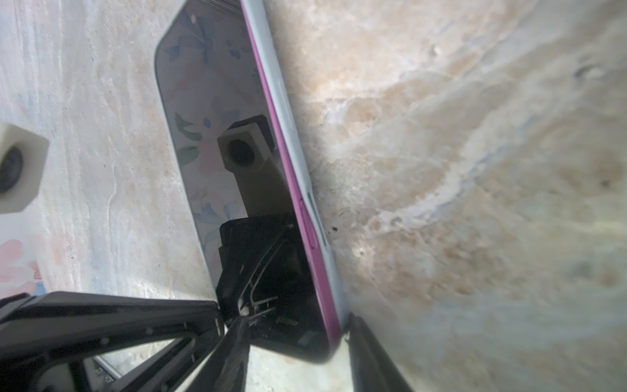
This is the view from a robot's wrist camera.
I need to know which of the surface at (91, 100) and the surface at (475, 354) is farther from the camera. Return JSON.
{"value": "surface at (91, 100)"}
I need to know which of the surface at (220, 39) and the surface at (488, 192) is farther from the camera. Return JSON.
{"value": "surface at (220, 39)"}
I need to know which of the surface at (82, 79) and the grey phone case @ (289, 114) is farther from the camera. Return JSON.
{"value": "surface at (82, 79)"}
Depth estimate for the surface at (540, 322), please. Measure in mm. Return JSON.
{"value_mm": 70}
